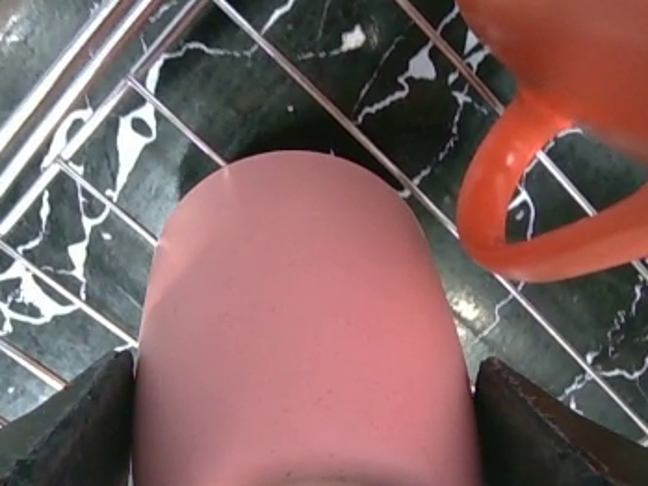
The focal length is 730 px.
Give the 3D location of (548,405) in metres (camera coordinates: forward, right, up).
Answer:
(0.111, 0.035, -0.025)

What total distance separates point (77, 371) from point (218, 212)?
12.8 cm

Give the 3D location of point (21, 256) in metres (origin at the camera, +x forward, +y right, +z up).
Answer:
(0.230, -0.097, -0.004)

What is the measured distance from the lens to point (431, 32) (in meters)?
0.205

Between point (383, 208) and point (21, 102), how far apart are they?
0.381 feet

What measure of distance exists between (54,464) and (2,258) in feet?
0.522

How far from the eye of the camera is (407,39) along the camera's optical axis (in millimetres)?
205

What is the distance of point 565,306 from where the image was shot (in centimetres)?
24.3

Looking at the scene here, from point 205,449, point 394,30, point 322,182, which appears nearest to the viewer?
point 205,449

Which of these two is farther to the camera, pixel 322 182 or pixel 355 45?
pixel 355 45

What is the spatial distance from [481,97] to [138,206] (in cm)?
10.8

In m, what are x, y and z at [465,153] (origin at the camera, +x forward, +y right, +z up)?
(0.220, 0.042, 0.027)

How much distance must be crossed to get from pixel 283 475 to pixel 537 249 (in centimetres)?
6.2

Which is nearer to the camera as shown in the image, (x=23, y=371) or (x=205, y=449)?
(x=205, y=449)

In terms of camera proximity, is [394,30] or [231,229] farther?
[394,30]

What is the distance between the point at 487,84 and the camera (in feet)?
0.692

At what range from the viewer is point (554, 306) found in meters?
0.243

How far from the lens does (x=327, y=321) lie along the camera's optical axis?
4.89 inches

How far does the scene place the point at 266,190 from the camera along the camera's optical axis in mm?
153

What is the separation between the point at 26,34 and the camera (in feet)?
0.662

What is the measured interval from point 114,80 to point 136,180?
0.099 ft

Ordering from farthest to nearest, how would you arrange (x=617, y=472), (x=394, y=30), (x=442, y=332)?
(x=394, y=30)
(x=442, y=332)
(x=617, y=472)

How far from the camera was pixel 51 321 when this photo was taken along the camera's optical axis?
9.48 inches
